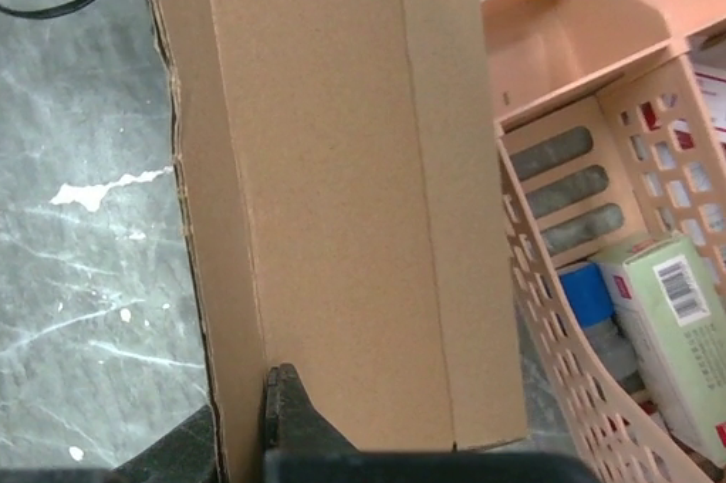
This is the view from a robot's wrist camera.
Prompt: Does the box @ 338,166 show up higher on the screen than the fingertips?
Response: Yes.

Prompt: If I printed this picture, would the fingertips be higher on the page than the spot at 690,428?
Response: Yes.

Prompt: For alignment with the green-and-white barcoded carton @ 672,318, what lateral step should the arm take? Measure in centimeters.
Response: 18.8 cm right.

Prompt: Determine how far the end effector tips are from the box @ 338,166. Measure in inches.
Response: Approximately 3.0 in.

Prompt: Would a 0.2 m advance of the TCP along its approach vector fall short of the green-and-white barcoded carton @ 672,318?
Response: No.

